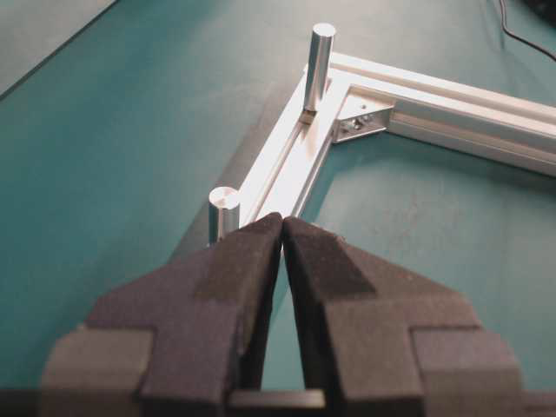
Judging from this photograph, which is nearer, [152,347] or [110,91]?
[152,347]

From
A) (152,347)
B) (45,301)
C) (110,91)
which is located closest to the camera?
(152,347)

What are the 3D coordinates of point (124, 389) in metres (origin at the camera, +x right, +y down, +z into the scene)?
(-0.017, 0.022, 0.067)

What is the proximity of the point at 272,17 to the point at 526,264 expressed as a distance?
0.989ft

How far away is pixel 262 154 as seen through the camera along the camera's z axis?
1.018 feet

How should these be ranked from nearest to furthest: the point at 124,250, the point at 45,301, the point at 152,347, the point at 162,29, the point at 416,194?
the point at 152,347 → the point at 45,301 → the point at 124,250 → the point at 416,194 → the point at 162,29

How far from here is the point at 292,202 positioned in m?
0.288

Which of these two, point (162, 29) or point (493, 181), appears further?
point (162, 29)

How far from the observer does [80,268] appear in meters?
0.283

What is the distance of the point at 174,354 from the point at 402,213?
26.7 centimetres

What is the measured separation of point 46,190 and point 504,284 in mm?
259

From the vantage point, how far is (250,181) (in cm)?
29.5

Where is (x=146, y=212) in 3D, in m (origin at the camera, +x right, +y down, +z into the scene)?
(-0.069, 0.004, 0.312)

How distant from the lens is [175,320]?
78 millimetres

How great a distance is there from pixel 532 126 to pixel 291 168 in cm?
15.5

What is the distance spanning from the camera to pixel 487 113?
1.138 ft

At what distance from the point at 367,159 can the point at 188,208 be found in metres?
0.120

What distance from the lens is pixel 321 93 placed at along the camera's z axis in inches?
13.01

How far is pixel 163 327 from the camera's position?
0.250 ft

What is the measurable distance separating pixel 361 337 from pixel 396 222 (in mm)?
251

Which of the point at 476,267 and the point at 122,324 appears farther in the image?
the point at 476,267

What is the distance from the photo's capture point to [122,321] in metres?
0.078

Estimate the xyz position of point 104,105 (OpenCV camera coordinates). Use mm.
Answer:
(-113, -69, 380)
